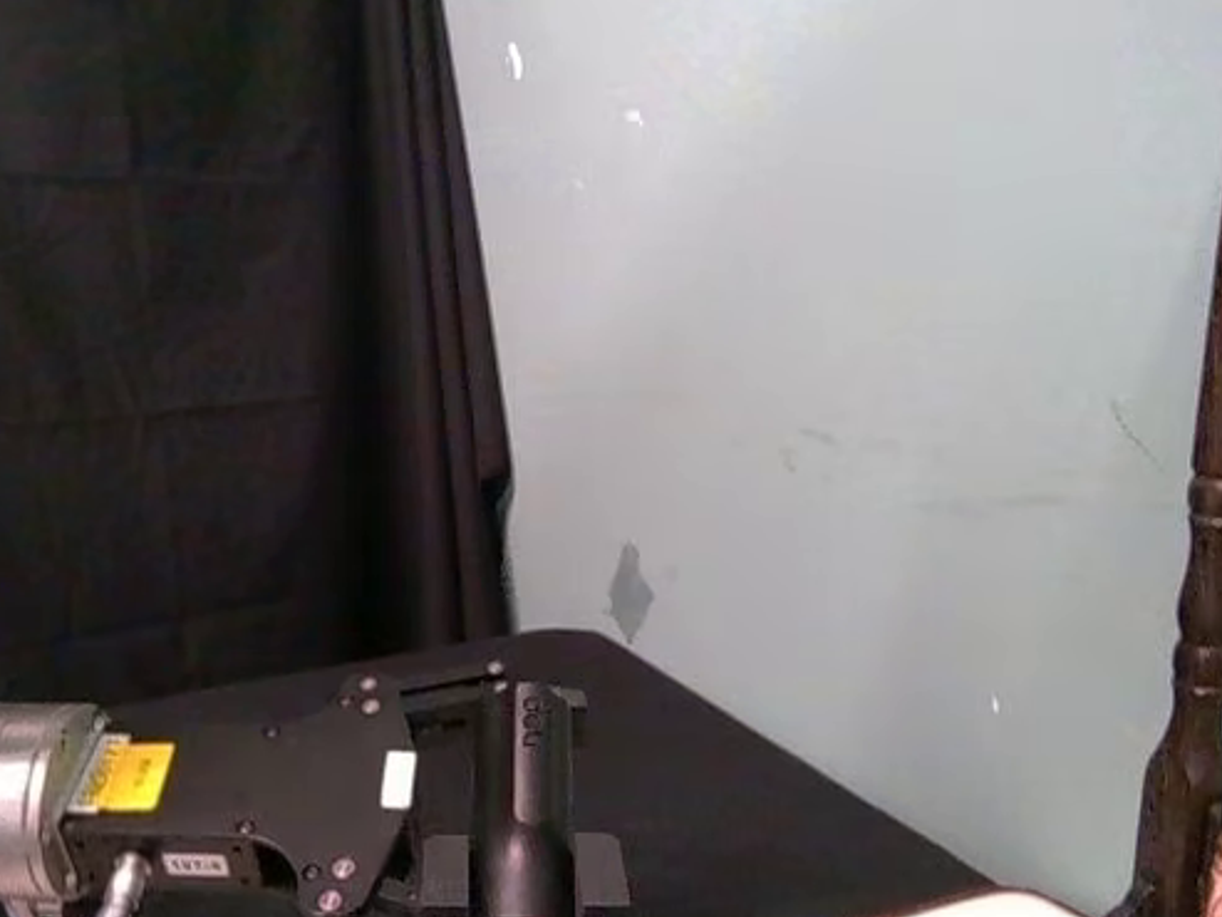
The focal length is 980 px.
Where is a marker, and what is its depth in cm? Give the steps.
Position in the image: (526, 831)
Opposite edges: (472, 873), (573, 873)
Span in the image = 573 - 472 = 101 px
Actual span ≈ 1.7 cm
Distance = focal length × actual span / span in the image = 980 × 1.7 / 101 = 16.5 cm
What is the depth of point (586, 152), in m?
0.643
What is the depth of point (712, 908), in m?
0.403
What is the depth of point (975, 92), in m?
0.379
